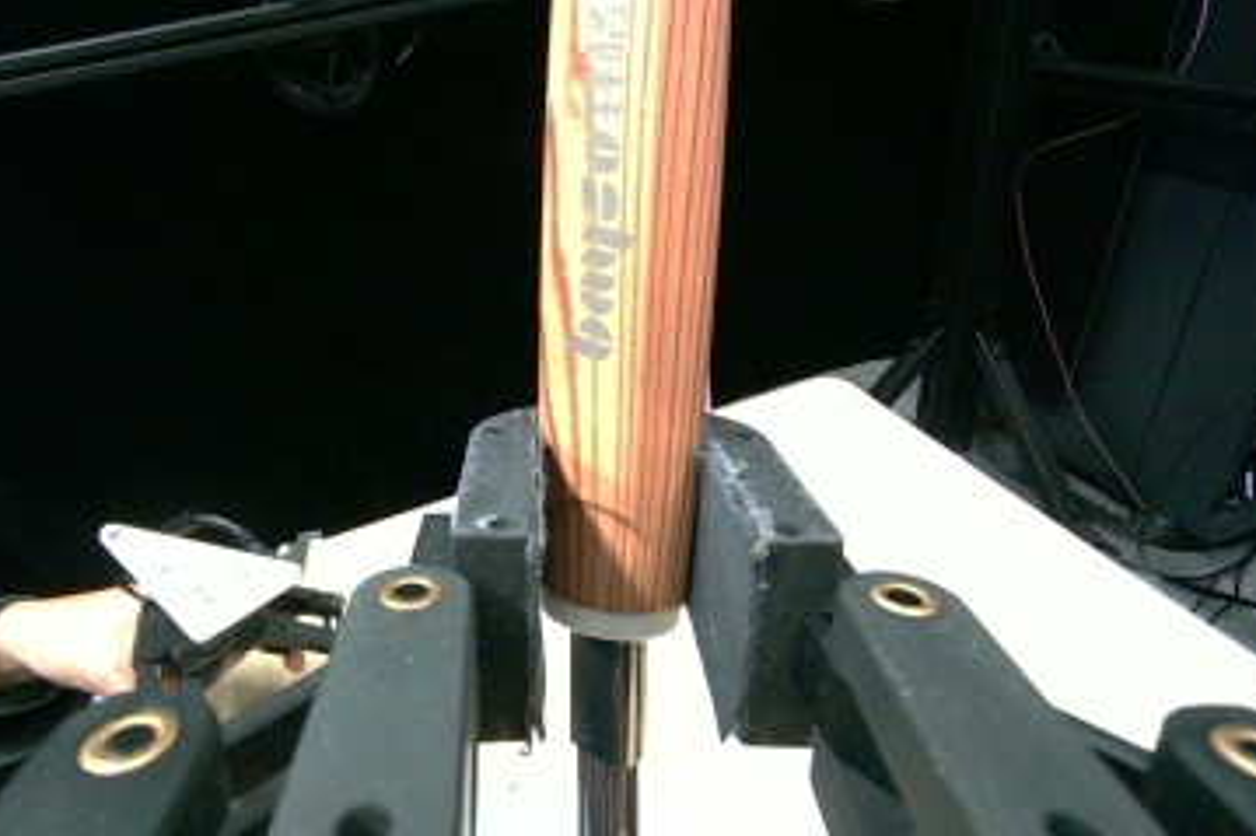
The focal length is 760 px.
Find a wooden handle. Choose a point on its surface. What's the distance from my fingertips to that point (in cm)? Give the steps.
Where the fingertips would meet: pixel (598, 460), depth ≈ 11.2 cm
Wooden handle: pixel (631, 295), depth ≈ 8.7 cm
Forward = object depth - fingertip depth = 8.7 - 11.2 = -2.5 cm
Right of the fingertips ≈ 0.2 cm
Down from the fingertips ≈ -2.0 cm
Straight-line distance = √(forward² + right² + down²) = √((-2.5)² + 0.2² + (-2.0)²) = 3.2 cm
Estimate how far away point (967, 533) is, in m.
0.523
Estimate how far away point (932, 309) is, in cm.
146.9
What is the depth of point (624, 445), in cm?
8.9
